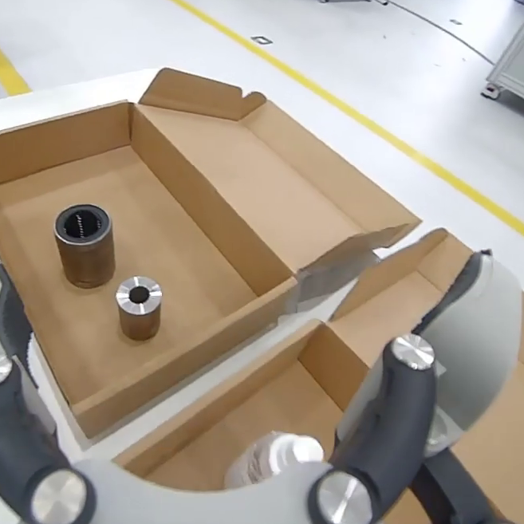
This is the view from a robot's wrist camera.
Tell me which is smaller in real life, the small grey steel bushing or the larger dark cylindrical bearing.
small grey steel bushing
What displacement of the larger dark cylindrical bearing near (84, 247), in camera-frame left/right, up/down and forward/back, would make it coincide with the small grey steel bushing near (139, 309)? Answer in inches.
2 right, then 2 down, then 0 back
